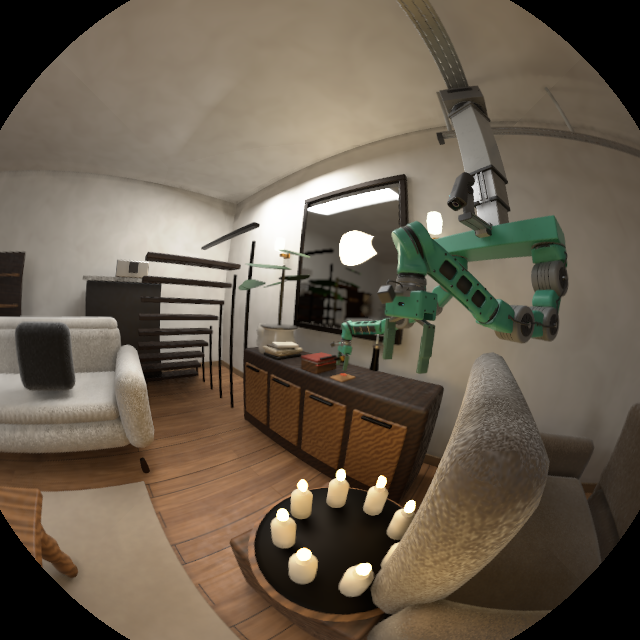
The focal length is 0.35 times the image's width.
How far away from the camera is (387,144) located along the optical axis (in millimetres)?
1661

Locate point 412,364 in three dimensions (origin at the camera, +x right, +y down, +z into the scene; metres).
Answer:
(0.715, 0.344, 1.611)

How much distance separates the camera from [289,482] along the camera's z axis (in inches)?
49.10

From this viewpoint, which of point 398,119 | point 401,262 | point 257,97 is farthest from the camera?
point 398,119

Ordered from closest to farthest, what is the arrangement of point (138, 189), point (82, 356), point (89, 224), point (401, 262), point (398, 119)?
point (401, 262) → point (82, 356) → point (398, 119) → point (89, 224) → point (138, 189)

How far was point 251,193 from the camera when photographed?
3.152 meters

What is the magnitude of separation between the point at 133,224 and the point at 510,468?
12.995 feet

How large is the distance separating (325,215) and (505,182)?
175.8cm

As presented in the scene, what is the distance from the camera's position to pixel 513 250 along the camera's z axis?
58.3 centimetres

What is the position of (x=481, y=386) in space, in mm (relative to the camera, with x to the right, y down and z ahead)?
(362, 149, 397)

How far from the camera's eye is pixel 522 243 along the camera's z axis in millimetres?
499

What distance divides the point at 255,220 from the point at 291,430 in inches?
114.27

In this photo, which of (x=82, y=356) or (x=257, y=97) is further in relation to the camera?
(x=257, y=97)

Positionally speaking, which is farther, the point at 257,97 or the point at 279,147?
the point at 279,147

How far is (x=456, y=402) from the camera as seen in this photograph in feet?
4.467

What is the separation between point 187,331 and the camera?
86.63 inches

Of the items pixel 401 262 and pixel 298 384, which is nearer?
pixel 401 262

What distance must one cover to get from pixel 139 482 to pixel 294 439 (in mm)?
1194

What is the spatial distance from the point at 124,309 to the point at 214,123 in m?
2.403

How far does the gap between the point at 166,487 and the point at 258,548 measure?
1.043 m

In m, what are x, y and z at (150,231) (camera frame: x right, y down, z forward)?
(-2.545, -1.329, 2.510)

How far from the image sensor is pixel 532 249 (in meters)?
0.491

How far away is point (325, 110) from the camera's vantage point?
53.89 inches
